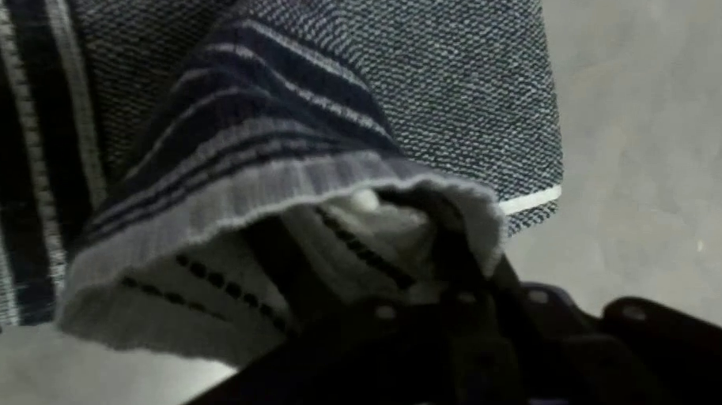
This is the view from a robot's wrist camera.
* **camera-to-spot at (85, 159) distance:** 21.4cm
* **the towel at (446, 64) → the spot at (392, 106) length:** 3.6cm
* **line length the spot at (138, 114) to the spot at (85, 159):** 2.5cm
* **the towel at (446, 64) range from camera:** 27.9cm
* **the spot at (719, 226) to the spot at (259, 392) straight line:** 47.7cm
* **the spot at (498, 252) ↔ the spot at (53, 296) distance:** 15.6cm
